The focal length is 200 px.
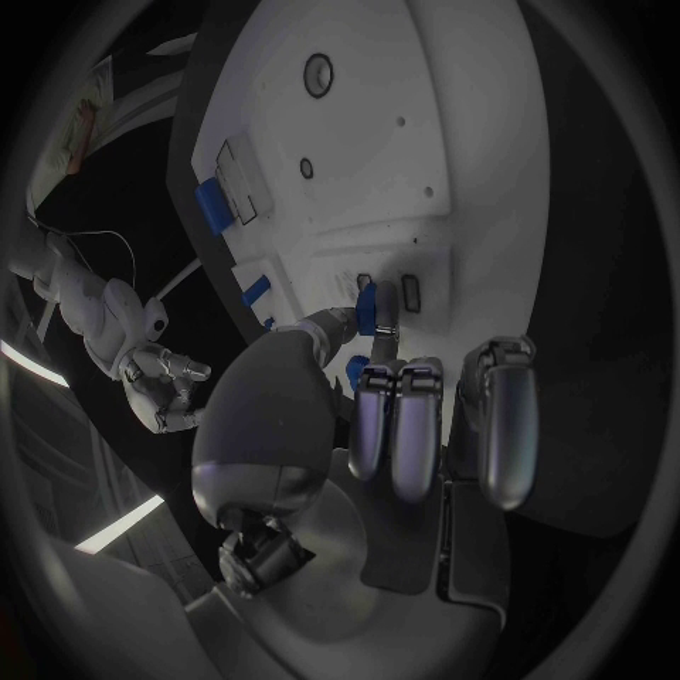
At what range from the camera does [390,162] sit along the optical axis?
8.0 centimetres

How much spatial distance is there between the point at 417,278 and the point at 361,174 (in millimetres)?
60

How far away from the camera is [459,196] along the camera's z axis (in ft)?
0.249

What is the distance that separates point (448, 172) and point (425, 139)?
1.8 cm

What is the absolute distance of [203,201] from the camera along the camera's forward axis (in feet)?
0.588

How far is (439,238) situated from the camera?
0.096m

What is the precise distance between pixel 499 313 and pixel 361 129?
0.117 metres

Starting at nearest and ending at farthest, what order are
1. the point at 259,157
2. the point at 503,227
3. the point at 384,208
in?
the point at 503,227, the point at 384,208, the point at 259,157

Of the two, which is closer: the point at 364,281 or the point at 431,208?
the point at 431,208

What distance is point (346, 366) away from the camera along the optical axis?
254 millimetres

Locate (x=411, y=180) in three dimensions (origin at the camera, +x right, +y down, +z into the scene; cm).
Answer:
(3.5, -6.5, 8.0)

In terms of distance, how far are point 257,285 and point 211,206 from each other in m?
0.106

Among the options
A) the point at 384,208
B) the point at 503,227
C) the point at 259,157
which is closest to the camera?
the point at 503,227

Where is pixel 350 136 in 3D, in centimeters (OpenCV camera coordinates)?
(0.5, -9.0, 8.2)

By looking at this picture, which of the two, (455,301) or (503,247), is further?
(455,301)

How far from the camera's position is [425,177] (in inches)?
2.95

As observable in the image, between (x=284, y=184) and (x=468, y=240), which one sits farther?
(x=284, y=184)

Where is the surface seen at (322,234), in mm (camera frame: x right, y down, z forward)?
(-17, -71, 150)

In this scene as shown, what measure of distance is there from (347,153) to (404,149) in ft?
0.112

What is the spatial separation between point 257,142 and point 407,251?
6.04 inches

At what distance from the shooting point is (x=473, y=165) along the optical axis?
6.3cm

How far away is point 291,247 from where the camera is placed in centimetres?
18.4

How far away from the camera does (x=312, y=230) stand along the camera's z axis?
142 millimetres
